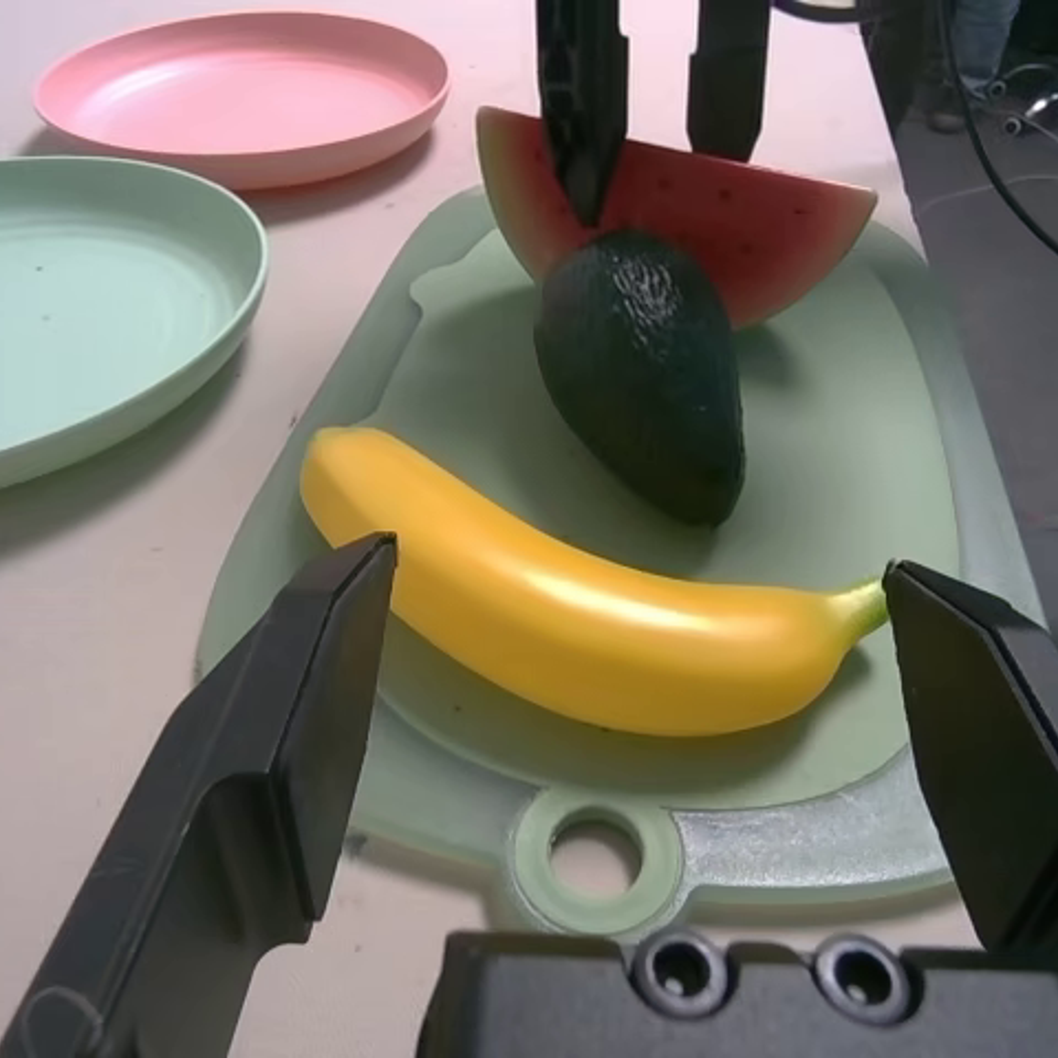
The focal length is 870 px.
If something is placed just left of the watermelon wedge in the picture, is it on the side of the watermelon wedge that faces the banana?
=> Yes.
Viewing this photo the right way up, on which side of the watermelon wedge does the banana appear: left or right?
=> Left.
Would a small pan to the left move the pink plate at [252, 100] closer to the edge of the picture?
=> No.
